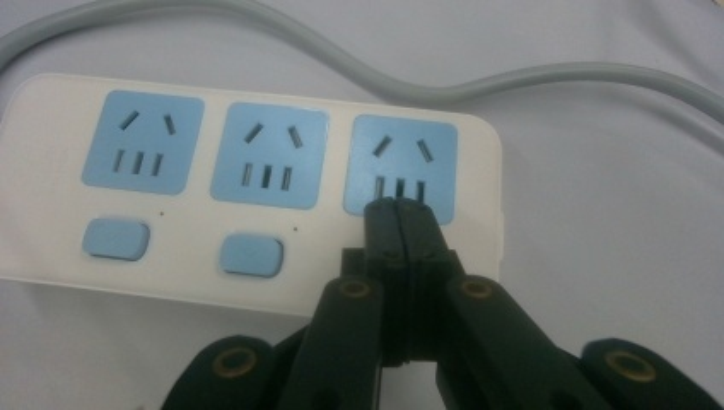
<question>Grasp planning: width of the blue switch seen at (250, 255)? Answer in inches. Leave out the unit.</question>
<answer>0.5</answer>
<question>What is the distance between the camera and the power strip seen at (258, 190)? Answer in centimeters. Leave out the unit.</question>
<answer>11.7</answer>
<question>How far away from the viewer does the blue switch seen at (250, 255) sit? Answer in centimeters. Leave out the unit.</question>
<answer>11.1</answer>
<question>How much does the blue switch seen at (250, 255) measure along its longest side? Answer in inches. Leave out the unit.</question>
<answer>0.7</answer>
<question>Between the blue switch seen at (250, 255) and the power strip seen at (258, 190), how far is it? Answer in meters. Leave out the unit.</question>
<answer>0.021</answer>
